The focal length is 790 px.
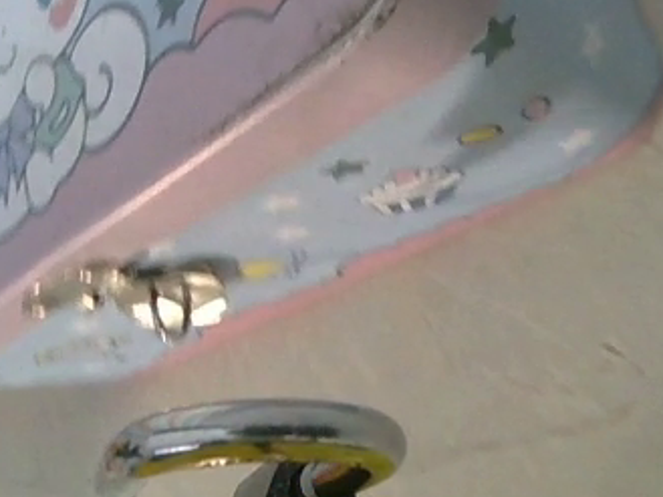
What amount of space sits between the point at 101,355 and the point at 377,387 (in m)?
0.065

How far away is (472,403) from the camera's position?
152 millimetres

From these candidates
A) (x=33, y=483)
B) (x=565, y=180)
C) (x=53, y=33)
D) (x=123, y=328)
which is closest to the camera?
(x=53, y=33)

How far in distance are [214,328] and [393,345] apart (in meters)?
0.050

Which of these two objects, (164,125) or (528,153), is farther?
(528,153)

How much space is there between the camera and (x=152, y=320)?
0.146m

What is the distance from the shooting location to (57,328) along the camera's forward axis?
0.150 metres

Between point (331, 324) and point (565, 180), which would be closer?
point (565, 180)

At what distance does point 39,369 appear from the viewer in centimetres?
18.1

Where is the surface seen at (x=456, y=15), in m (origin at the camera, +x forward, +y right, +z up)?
(0.087, 0.014, 0.025)

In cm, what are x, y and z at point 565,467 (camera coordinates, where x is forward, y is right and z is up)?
(13.9, 4.1, -3.8)

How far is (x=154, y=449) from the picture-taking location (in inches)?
3.06

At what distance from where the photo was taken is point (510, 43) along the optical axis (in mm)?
98

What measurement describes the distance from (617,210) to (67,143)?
0.091 metres

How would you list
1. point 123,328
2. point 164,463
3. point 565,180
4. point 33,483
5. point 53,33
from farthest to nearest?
1. point 33,483
2. point 123,328
3. point 565,180
4. point 53,33
5. point 164,463

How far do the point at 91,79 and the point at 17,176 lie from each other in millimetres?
24

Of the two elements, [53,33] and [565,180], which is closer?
[53,33]

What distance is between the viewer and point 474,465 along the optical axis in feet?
0.493

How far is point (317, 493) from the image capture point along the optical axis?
8.6cm

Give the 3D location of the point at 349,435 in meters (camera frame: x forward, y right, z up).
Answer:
(0.079, 0.002, -0.019)

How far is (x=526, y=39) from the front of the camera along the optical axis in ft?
0.328

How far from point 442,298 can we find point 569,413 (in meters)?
0.033

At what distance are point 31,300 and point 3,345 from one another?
0.027m
